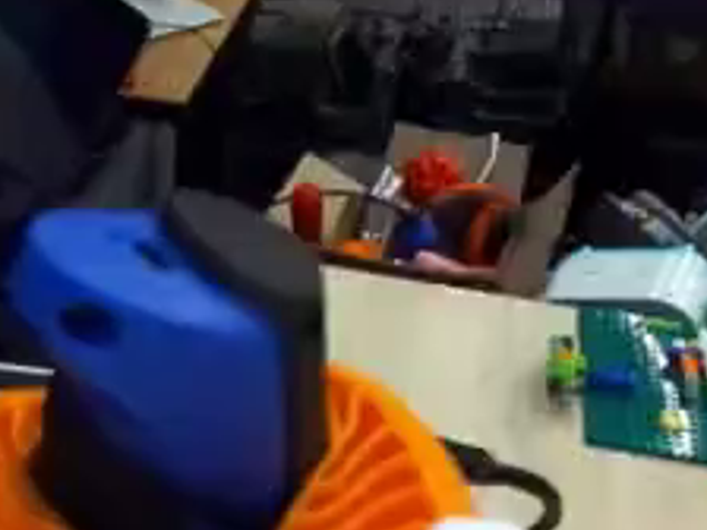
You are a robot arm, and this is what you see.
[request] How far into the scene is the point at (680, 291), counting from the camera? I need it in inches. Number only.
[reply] 39.9
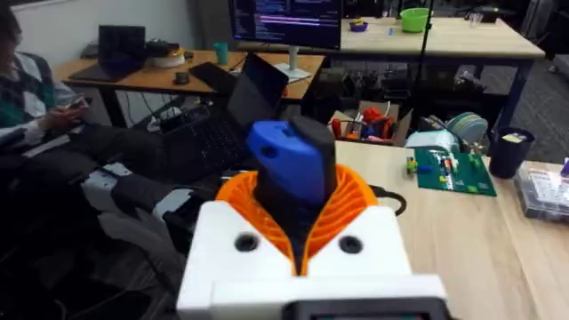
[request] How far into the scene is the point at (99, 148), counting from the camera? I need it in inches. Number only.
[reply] 59.8
